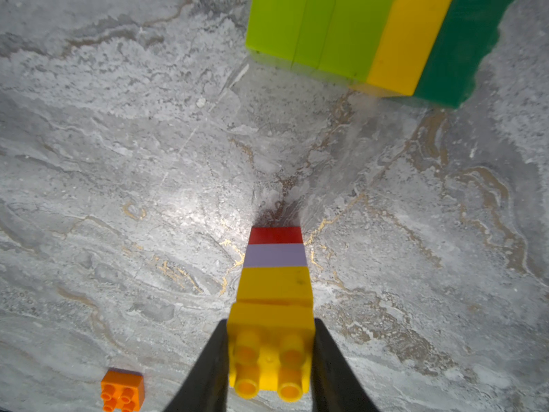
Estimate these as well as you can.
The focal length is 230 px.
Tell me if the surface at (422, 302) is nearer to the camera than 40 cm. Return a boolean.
true
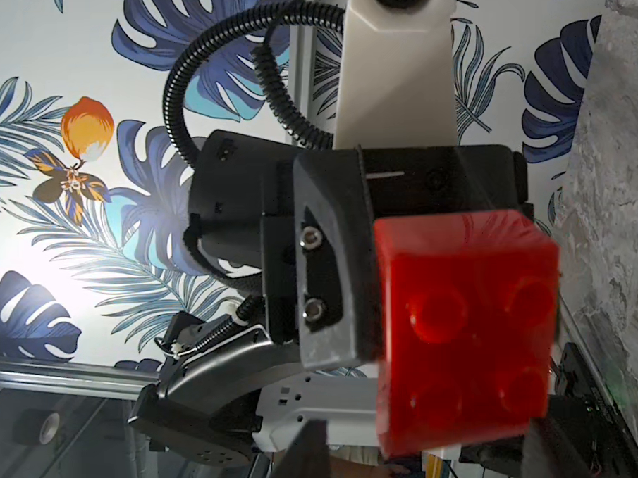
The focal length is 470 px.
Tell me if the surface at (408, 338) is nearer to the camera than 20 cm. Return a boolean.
true
